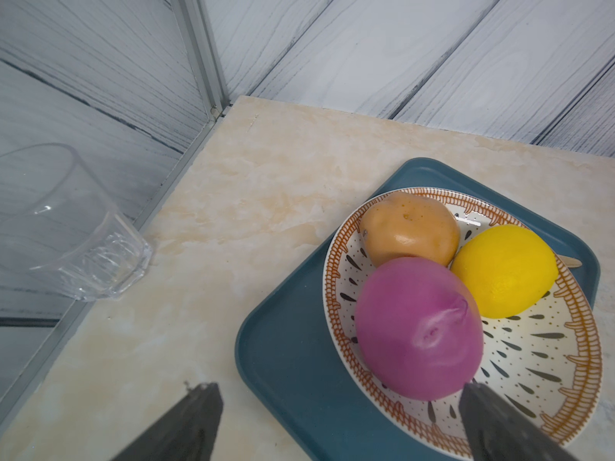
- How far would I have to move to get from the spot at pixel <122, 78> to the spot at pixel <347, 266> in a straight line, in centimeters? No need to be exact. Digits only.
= 31
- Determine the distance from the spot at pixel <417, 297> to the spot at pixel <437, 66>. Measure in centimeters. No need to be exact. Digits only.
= 33
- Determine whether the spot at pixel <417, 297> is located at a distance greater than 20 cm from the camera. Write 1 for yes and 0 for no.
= 0
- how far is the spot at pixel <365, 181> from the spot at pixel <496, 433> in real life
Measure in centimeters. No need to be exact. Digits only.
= 27
